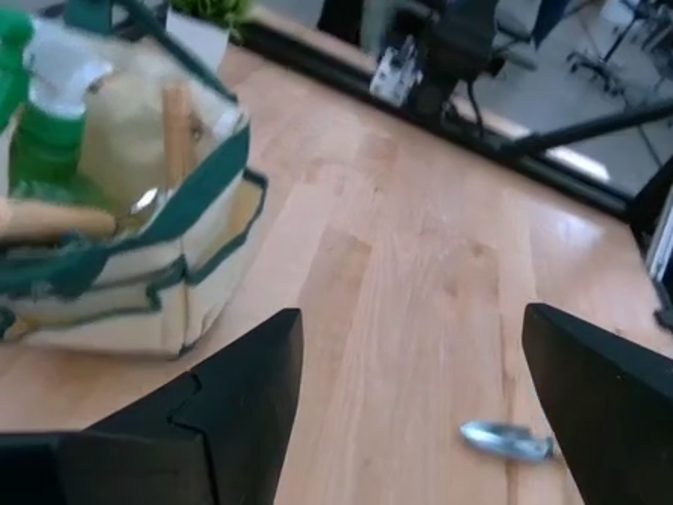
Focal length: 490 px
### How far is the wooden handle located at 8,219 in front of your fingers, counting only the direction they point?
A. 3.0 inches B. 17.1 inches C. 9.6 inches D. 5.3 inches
A

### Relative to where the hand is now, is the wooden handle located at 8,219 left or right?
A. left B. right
A

